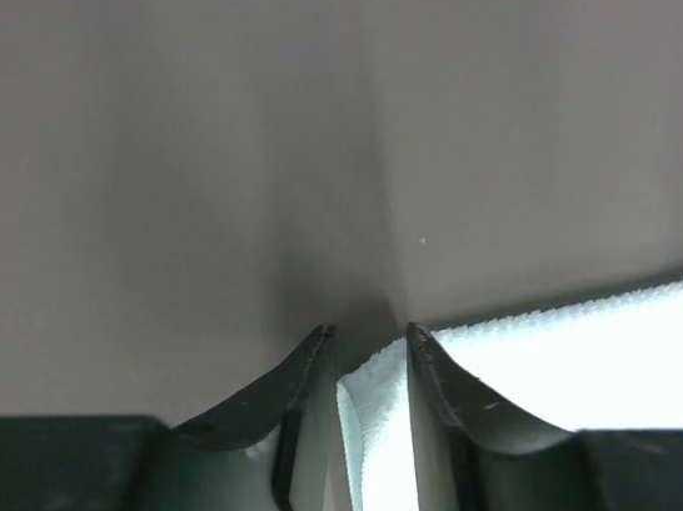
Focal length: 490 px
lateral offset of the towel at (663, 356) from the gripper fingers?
Something like 11.6 centimetres to the right.

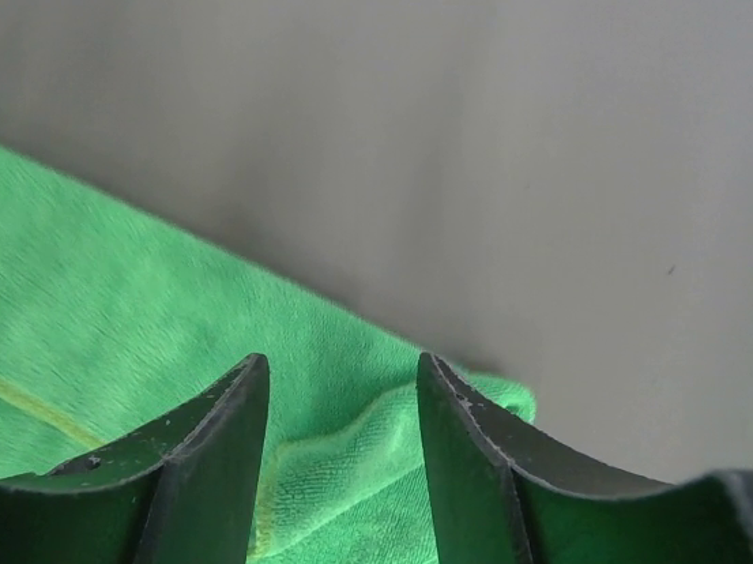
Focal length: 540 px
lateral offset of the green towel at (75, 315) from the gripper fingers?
Something like 8.9 centimetres to the left.

